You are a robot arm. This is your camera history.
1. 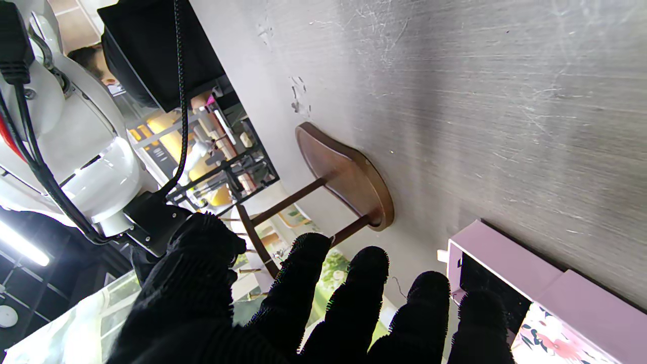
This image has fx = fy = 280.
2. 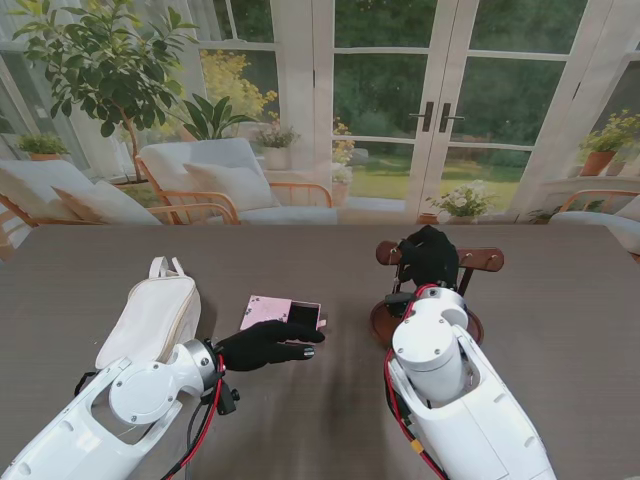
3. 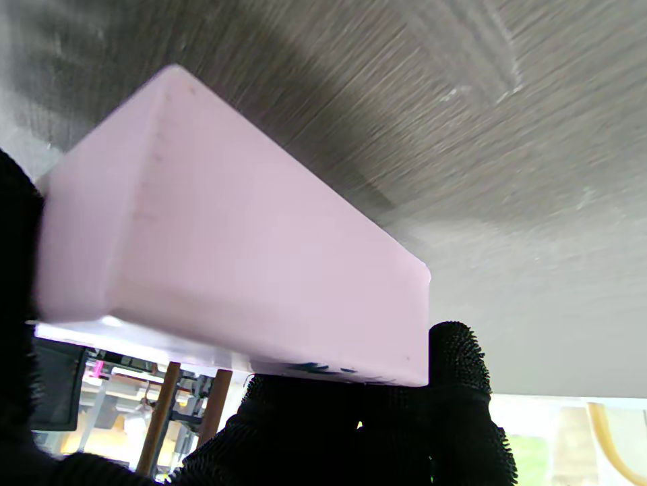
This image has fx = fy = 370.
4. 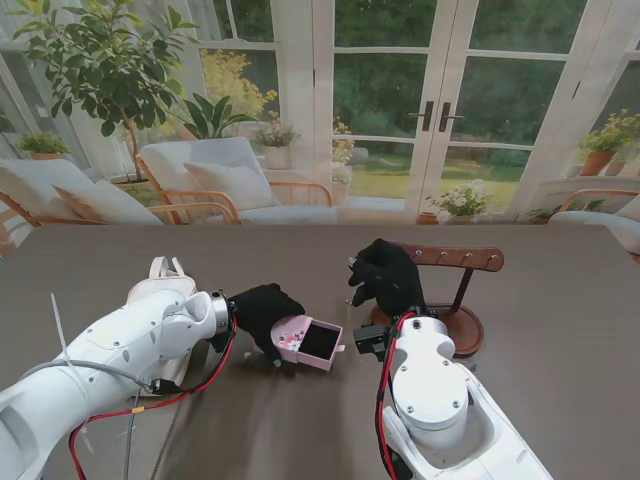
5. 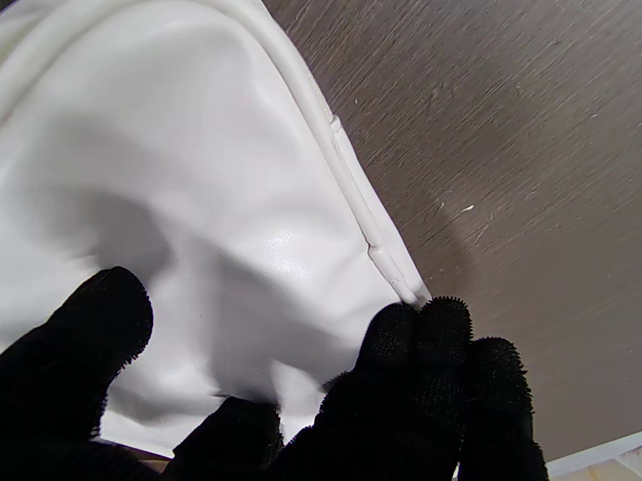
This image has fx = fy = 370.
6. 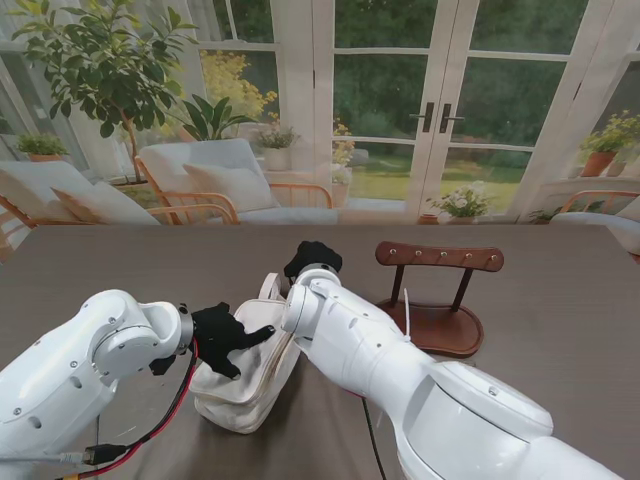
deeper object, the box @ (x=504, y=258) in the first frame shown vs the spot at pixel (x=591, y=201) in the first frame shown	the box @ (x=504, y=258) in the first frame shown
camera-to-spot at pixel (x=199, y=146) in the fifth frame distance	0.090 m
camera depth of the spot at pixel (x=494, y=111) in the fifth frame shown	0.143 m
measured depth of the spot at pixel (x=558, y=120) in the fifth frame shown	0.147 m
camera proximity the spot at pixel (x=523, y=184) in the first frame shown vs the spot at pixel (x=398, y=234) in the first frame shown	the spot at pixel (x=523, y=184) in the first frame shown
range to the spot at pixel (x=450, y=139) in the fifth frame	0.148 m
